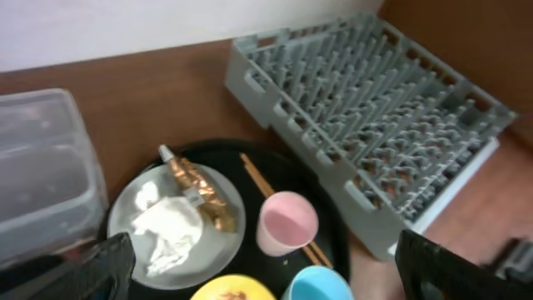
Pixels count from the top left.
**Question:** Tell me if the small yellow bowl at x=230, y=287 is up or down from the pink cup at x=287, y=225 in this photo.
[a] up [b] down
**Answer:** [b]

**Question:** Is 10 cm of forward travel enough to carry the fingertips beyond the point where they line up with the small yellow bowl at x=230, y=287?
[a] Yes [b] No
**Answer:** [b]

**Question:** left or right: which way must the small yellow bowl at x=230, y=287 be moved to line up with the gripper?
[a] left [b] right
**Answer:** [b]

**Question:** Does the gripper move away from the pink cup at x=287, y=225 when it travels right?
[a] Yes [b] No
**Answer:** [b]

**Question:** Is the plate at x=211, y=254 currently positioned left of the claw?
[a] Yes [b] No
**Answer:** [a]

